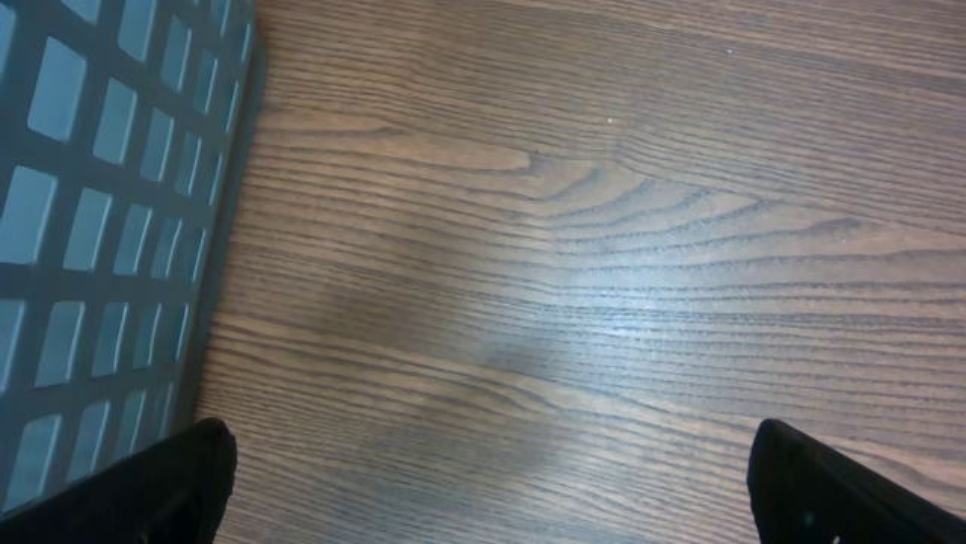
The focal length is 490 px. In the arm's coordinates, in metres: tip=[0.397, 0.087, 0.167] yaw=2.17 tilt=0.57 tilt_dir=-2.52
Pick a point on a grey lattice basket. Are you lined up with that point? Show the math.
Grey lattice basket: pixel (132, 74)
Where the gripper would land: (488, 372)
Gap right in the image ≈ -0.119 m
Gap up in the image ≈ 0.106 m
Image right, in the arm's axes = (cos(yaw), sin(yaw)) = (cos(2.17), sin(2.17)) = (-0.564, 0.826)
Image up, in the arm's axes = (-sin(yaw), cos(yaw)) = (-0.826, -0.564)
Move = gap right × image right + gap up × image up = -0.119 × (-0.564, 0.826) + 0.106 × (-0.826, -0.564) = (-0.020, -0.158) m
Target = tip + move = (0.397, 0.087) + (-0.020, -0.158) = (0.377, -0.071) m
Distance to move = √((-0.020)² + (-0.158)²) = 0.159 m
Lined up (within 0.02 m)? 0.159 ≥ 0.02, so no
